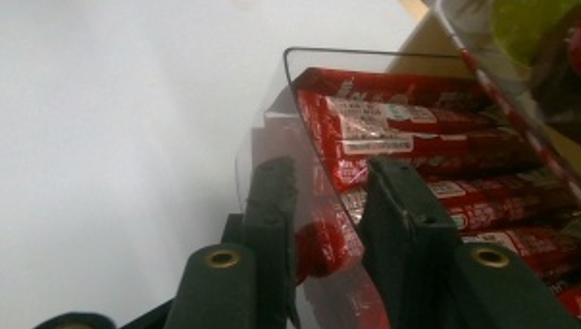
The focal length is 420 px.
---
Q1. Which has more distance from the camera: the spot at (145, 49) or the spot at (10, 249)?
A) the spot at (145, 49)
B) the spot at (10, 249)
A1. A

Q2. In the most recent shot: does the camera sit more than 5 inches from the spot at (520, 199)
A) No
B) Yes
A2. B

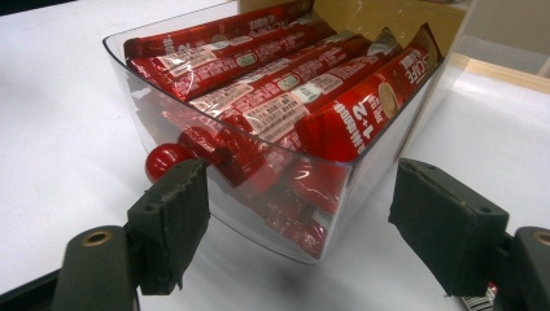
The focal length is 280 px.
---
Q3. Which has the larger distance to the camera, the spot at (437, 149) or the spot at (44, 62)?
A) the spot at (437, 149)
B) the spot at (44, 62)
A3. B

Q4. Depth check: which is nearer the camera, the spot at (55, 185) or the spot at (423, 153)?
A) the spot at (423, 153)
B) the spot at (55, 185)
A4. B

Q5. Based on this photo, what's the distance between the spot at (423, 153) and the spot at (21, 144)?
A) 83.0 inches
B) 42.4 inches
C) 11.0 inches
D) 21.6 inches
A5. C

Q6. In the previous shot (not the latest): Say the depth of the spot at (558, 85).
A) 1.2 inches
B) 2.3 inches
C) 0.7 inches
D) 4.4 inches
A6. D

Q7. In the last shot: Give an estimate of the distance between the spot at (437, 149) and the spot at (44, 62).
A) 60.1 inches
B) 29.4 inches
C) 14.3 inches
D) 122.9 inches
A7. C

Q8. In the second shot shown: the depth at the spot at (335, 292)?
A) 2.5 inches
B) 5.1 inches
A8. B

